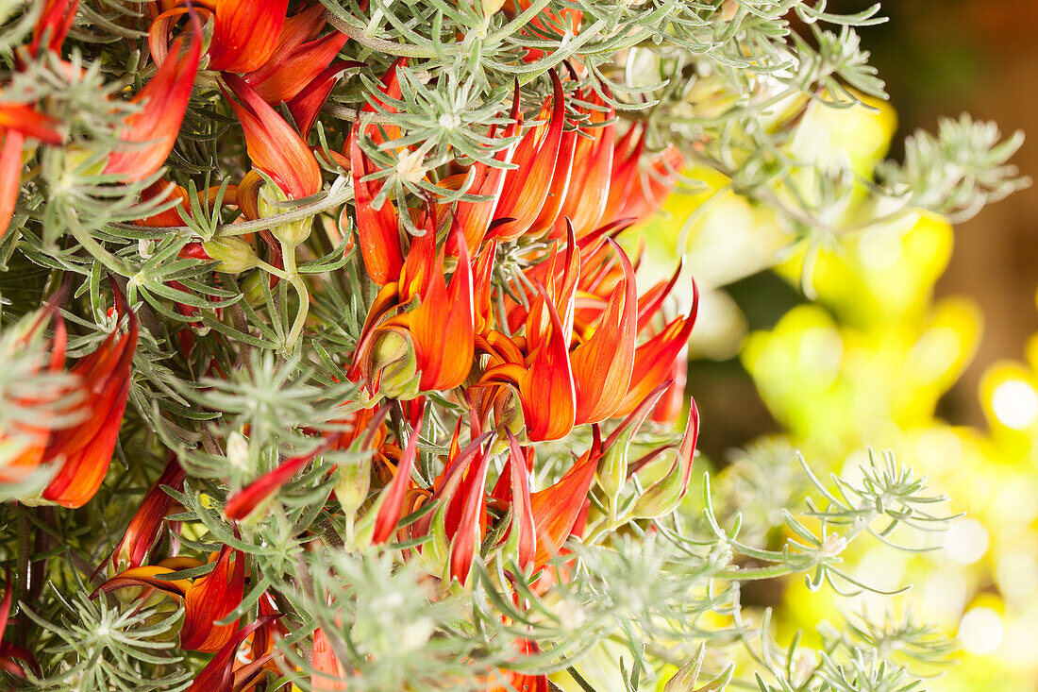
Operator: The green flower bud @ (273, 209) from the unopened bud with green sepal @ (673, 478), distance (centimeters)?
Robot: 9cm.
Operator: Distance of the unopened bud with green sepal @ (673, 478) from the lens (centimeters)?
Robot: 22cm.
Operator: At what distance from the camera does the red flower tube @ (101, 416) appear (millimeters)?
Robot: 193mm.
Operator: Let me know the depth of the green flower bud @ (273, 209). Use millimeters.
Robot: 211mm.
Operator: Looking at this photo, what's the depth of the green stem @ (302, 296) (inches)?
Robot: 9in.
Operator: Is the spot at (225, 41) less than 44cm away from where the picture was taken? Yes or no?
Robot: Yes.
